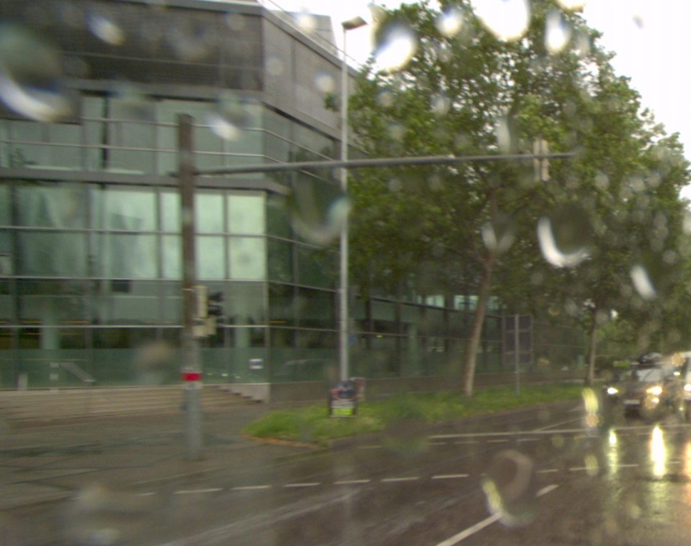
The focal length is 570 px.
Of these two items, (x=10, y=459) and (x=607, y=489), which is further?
(x=10, y=459)

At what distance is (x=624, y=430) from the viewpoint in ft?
42.1

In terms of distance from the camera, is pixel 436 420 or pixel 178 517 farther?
pixel 436 420

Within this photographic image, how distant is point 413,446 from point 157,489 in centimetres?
531

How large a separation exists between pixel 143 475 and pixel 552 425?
10504 mm

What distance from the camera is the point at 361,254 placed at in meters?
22.1

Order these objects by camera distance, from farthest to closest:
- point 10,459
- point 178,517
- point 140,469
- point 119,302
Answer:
point 119,302, point 10,459, point 140,469, point 178,517

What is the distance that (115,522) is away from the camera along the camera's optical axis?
24.9 feet

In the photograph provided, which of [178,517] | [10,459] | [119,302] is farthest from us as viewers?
[119,302]

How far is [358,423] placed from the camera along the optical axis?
14047 millimetres

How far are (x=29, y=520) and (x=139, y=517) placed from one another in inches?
50.6

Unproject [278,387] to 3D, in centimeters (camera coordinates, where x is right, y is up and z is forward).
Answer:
(-257, -507, 2654)

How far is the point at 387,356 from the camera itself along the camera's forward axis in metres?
54.8

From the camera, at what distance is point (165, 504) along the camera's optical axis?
27.8 ft

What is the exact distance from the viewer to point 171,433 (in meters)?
16.5

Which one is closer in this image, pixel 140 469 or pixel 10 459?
pixel 140 469

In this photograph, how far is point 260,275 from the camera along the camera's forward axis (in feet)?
88.3

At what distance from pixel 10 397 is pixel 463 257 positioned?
16.7 m

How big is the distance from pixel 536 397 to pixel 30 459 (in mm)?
17906

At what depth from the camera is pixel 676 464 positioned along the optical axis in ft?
26.5

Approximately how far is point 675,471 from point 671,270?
82.5ft

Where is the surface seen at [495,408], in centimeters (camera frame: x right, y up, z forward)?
(536, -472, 1950)

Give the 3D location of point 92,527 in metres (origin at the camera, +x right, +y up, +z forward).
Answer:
(-2.78, -3.00, 7.43)
